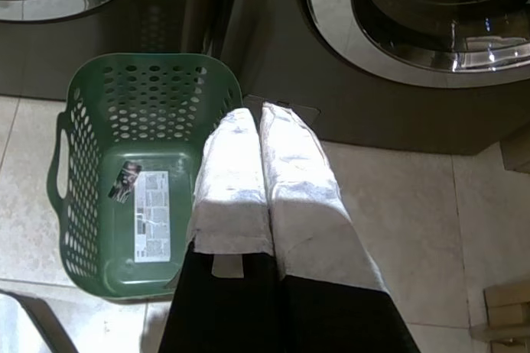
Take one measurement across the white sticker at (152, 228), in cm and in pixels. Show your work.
True span: about 19.1 cm
Edge pixels: (152, 171), (152, 262)
Span in the image = 262 - 171 = 91 px
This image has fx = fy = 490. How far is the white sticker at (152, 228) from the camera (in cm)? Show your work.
Distance from the camera = focal length * true span / span in the image = 490 * 19.1 / 91 = 102.8 cm
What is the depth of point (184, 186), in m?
1.053
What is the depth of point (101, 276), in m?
0.951
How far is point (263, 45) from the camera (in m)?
0.844
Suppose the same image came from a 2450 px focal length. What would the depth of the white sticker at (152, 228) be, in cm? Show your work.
Distance from the camera = focal length * true span / span in the image = 2450 * 19.1 / 91 = 514.2 cm
